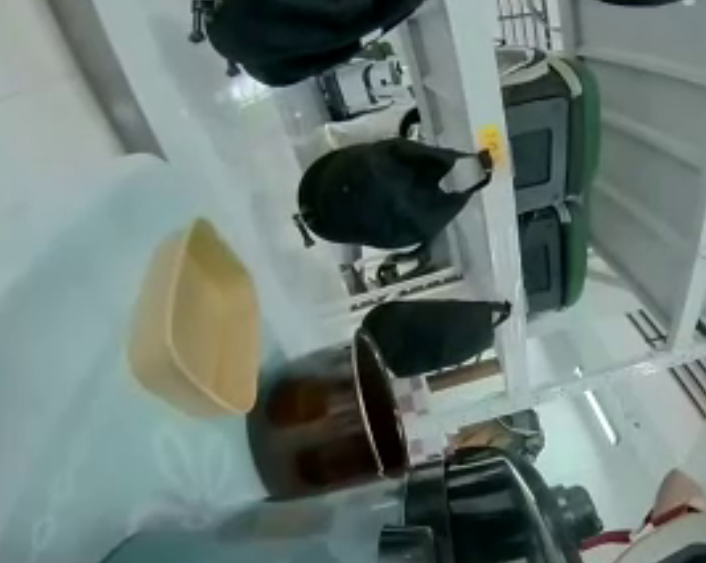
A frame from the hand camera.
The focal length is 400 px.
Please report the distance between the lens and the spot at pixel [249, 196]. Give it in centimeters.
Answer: Looks like 67.3 cm.
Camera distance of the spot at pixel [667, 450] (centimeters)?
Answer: Around 287.2 cm.
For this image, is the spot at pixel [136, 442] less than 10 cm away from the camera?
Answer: no
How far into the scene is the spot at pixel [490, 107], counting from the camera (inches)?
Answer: Roughly 20.7 in from the viewpoint.
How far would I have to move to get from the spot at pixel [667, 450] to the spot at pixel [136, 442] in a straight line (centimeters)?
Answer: About 434.7 cm.
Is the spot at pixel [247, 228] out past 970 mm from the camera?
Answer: no
